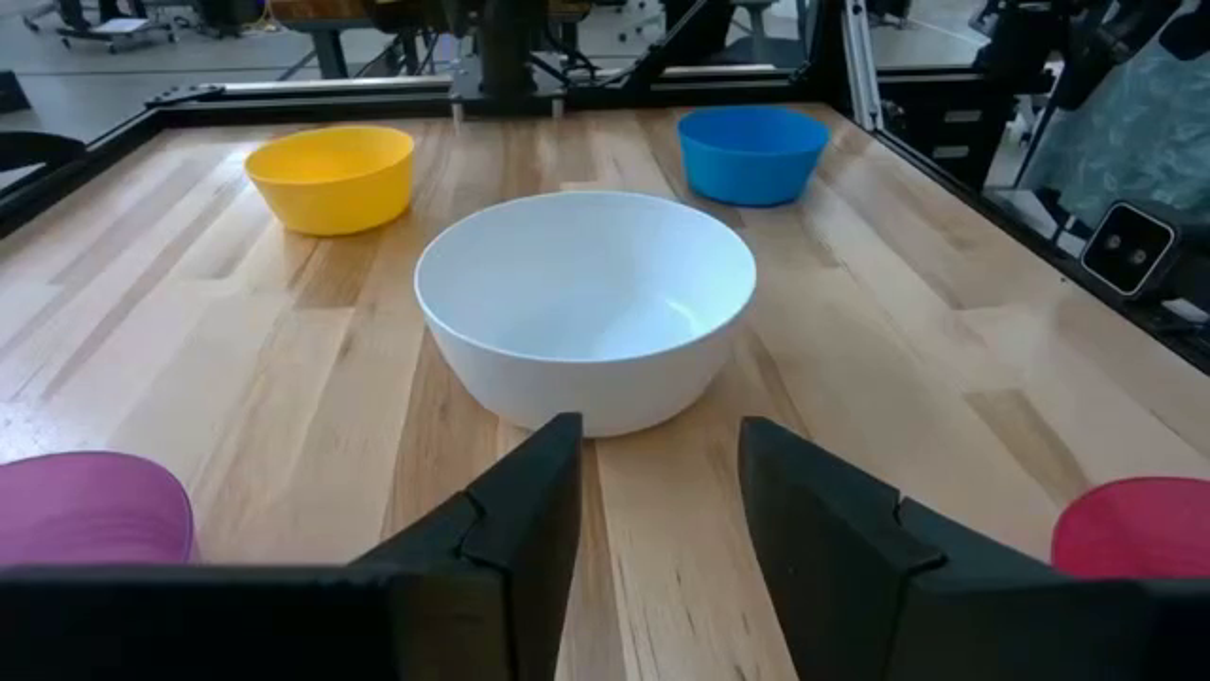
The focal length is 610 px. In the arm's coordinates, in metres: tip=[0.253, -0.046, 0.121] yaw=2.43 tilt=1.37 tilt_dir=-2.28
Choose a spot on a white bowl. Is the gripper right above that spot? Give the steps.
White bowl: pixel (583, 305)
Going straight down, the gripper lands: below the picture
Error right in the picture ≈ -0.027 m
Error up in the picture ≈ 0.237 m
Picture right, in the arm's axes = (cos(yaw), sin(yaw)) = (cos(2.43), sin(2.43)) = (-0.757, 0.653)
Picture up, in the arm's axes = (-sin(yaw), cos(yaw)) = (-0.653, -0.757)
Move = error right · picture right + error up · picture up = -0.027 · (-0.757, 0.653) + 0.237 · (-0.653, -0.757) = (-0.134, -0.197) m
Target = tip + move = (0.253, -0.046) + (-0.134, -0.197) = (0.119, -0.243) m
Length of the move = √((-0.134)² + (-0.197)²) = 0.238 m
Lined up (within 0.02 m)? 0.238 ≥ 0.02, so no
